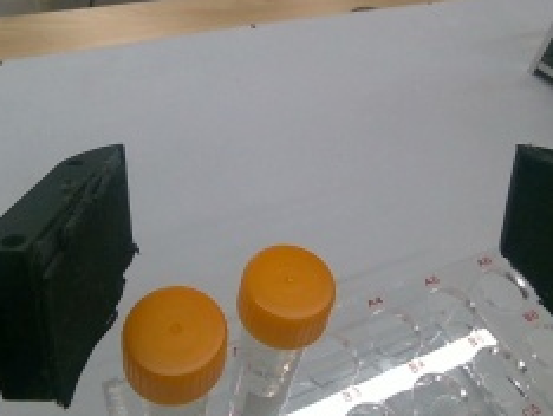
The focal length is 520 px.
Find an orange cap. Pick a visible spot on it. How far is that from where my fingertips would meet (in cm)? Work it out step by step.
Where the fingertips would meet: at (309, 177), depth ≈ 11.2 cm
Orange cap: at (176, 325), depth ≈ 10.2 cm
Ahead = object depth - fingertip depth = 10.2 - 11.2 = -1.0 cm
Right of the fingertips ≈ -2.7 cm
Down from the fingertips ≈ 2.9 cm
Straight-line distance = √(ahead² + right² + down²) = √((-1.0)² + (-2.7)² + 2.9²) = 4.1 cm
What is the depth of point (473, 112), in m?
0.387
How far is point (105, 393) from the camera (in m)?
0.207
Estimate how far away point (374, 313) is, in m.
0.169
